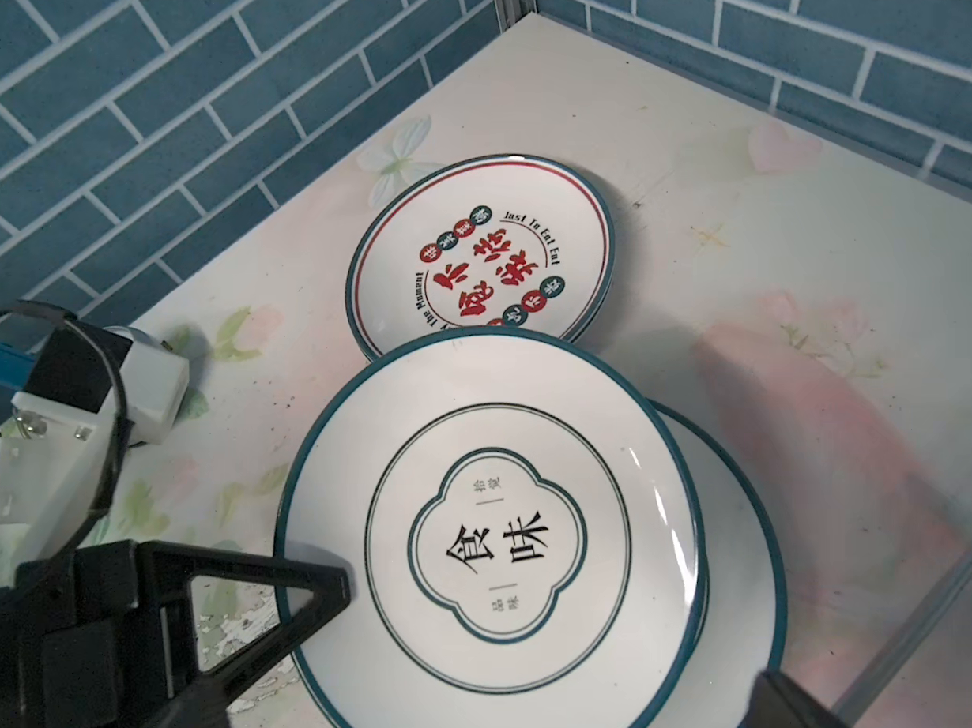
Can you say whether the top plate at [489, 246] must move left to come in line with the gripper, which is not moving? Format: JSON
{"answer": true}
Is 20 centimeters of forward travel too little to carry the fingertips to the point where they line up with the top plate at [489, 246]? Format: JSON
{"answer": true}
